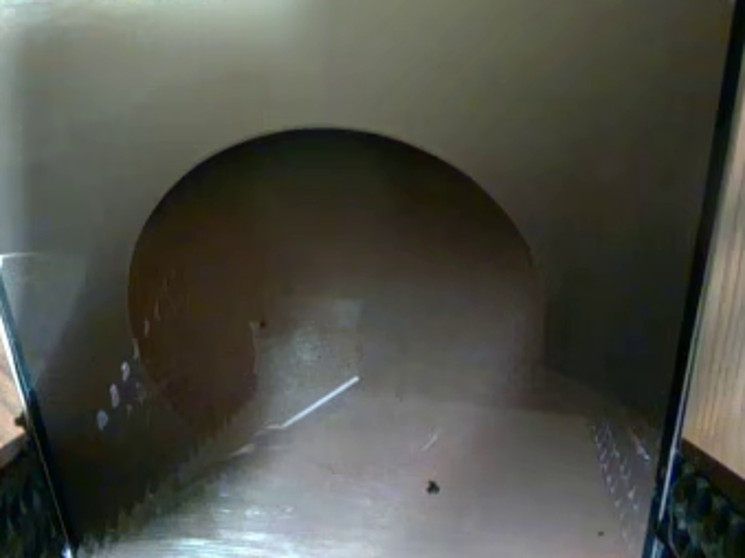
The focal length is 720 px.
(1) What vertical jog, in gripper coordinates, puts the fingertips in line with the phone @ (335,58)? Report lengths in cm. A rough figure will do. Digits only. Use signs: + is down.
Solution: -5
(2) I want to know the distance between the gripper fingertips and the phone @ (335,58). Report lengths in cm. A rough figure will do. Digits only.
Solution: 5
